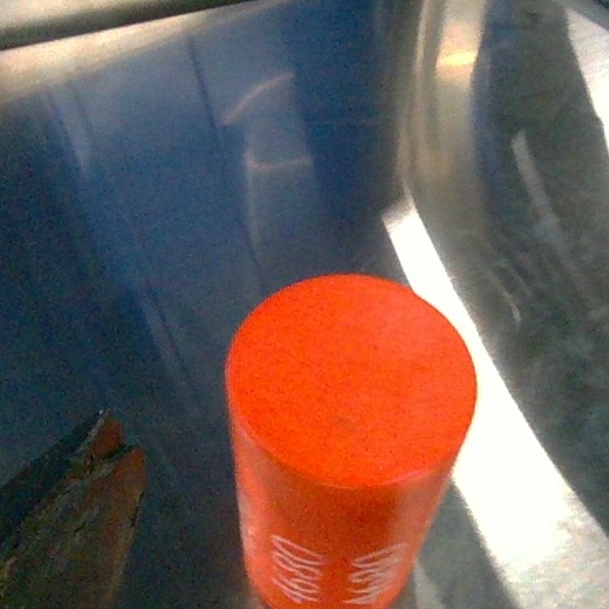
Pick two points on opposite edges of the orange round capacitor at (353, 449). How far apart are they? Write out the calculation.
True size ≈ 4.4 cm
Edges: (235, 460), (462, 440)
Apparent size = √((462 - 235)² + (460 - 440)²) = 228 px
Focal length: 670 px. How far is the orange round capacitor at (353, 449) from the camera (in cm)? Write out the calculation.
Distance from the camera = focal length × true size / apparent size = 670 × 4.4 / 228 = 12.9 cm
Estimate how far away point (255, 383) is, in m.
0.123
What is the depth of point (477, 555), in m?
0.195
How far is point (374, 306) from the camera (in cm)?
13.5
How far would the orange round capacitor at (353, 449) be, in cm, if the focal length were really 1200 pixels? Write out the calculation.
Distance from the camera = focal length × true size / apparent size = 1200 × 4.4 / 228 = 23.2 cm
